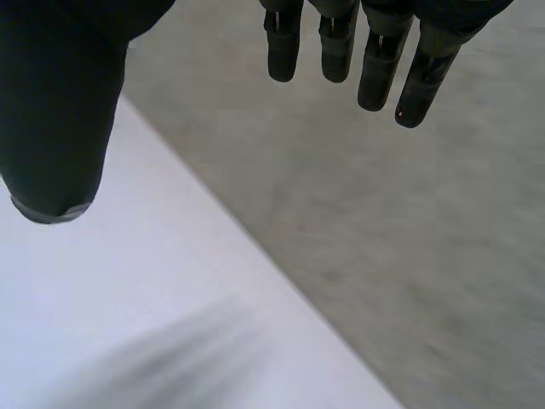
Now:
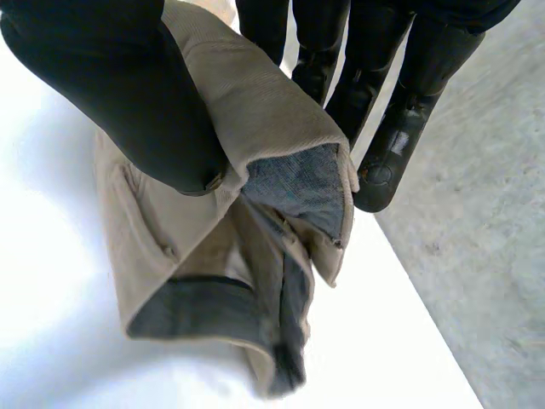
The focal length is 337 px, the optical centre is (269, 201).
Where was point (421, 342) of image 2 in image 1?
[341, 380]
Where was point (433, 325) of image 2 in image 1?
[351, 356]
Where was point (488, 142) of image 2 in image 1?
[347, 155]
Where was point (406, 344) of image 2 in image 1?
[325, 388]
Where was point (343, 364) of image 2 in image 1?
out of view
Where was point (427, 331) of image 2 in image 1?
[345, 365]
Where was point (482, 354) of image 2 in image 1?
[405, 372]
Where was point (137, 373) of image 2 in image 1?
out of view
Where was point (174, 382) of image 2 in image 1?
out of view
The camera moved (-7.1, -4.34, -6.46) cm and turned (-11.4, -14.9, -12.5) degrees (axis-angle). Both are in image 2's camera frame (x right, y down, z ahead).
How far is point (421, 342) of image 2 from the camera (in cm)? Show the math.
Match in image 1: (341, 380)
Lens distortion: small
With the camera's turn undone = (341, 380) rotated by (11.4, 14.9, 12.5) degrees = (394, 332)
Shift in x = 394 - 421 = -27 px
Pixels from centre = 394 - 269 = 125 px
Depth = (focal length * move right - pixels from centre * move ahead) / shift = (337 * (-7.1) - 125 * (-6.46)) / (-27) = (-2392.7 - (-807.5)) / (-27) = -1585.2 / (-27) = 58.7 cm
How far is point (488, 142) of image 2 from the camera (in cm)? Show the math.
Match in image 1: (347, 155)
Lens distortion: small
With the camera's turn undone = (347, 155) rotated by (11.4, 14.9, 12.5) degrees = (472, 107)
Shift in y = 107 - 142 = -35 px
Pixels from centre = 107 - 201 = -94 px
Depth = (focal length * move down - pixels from centre * move ahead) / shift = (337 * (-4.34) - (-94) * (-6.46)) / (-35) = (-1462.58 - 607.24) / (-35) = -2069.82 / (-35) = 59.1 cm
